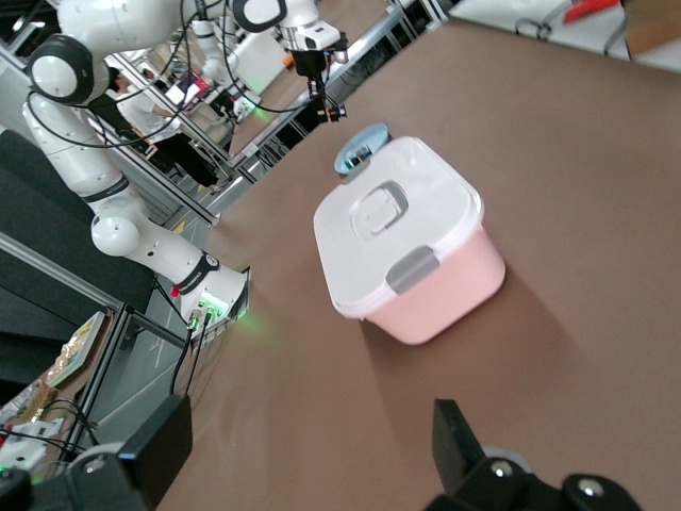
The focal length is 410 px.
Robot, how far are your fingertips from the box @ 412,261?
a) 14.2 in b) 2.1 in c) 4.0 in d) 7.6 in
a
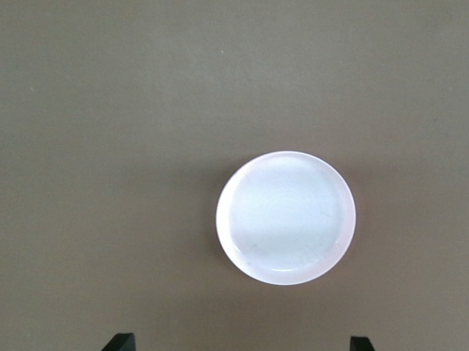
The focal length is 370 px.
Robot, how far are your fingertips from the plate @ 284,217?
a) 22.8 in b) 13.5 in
b
